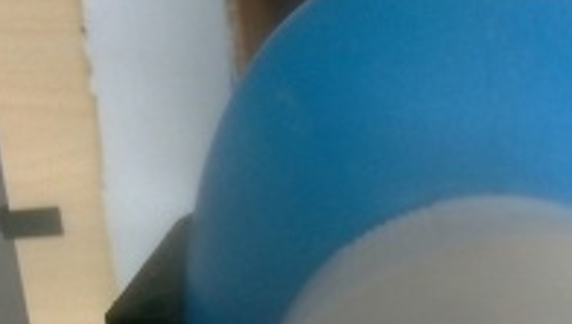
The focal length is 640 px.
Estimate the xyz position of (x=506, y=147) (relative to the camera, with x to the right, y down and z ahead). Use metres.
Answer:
(0.028, -0.002, 0.080)

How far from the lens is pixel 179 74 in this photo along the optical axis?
17.40 inches

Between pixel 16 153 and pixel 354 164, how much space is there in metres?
0.447

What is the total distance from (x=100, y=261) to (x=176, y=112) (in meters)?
0.130

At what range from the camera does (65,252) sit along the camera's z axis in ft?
1.591

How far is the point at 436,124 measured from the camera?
82 mm

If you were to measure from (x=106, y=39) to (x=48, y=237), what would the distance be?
0.505ft

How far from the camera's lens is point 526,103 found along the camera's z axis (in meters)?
0.082

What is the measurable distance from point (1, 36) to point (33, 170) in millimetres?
94

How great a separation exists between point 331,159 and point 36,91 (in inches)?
16.96

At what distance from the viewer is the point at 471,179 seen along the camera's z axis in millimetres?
79

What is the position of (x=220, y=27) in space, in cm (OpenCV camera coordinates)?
(-4.2, -8.7, 43.5)

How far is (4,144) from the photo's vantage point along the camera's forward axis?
48.2 centimetres

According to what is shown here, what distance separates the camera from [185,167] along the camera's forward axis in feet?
1.469

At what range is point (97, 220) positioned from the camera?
478 millimetres

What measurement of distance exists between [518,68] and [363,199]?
0.091 ft

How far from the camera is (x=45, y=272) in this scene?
0.490 metres

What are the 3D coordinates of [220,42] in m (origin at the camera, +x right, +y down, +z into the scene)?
(-0.042, -0.078, 0.436)
